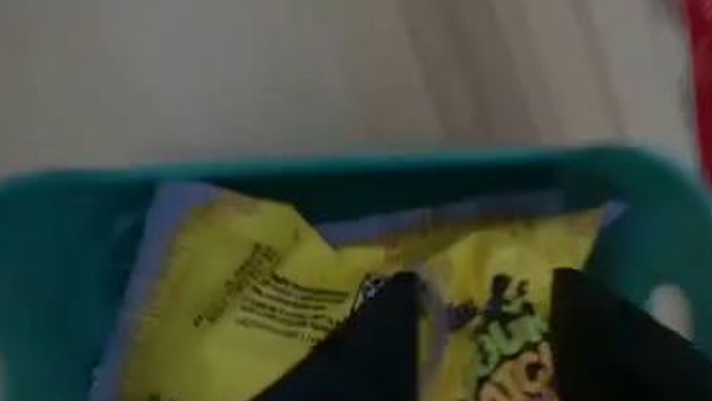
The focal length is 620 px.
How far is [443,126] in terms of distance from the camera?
0.578 feet

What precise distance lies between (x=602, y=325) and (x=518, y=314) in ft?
0.197

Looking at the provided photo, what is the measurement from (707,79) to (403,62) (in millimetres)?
92

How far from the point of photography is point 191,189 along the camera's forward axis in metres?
0.135

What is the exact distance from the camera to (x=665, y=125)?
18.1 cm

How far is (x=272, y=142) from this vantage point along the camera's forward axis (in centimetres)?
17.3

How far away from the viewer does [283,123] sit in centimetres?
17.3

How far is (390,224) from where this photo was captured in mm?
148

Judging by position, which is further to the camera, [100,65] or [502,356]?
[100,65]

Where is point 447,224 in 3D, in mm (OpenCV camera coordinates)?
(22, 6, 147)

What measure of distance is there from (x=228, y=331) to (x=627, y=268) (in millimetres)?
95

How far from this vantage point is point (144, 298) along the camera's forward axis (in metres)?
0.146

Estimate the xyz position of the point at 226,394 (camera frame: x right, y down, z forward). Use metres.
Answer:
(-0.029, 0.043, 0.142)

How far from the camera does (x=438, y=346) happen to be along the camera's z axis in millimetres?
134

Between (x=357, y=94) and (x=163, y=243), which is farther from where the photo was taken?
(x=357, y=94)

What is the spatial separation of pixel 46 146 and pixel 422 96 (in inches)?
3.98

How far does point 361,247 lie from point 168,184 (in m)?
0.044

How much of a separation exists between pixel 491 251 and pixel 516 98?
0.059 meters

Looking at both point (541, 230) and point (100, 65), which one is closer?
point (541, 230)

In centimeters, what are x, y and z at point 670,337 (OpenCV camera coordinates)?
(3.9, 1.7, 7.5)

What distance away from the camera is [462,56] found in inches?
6.86
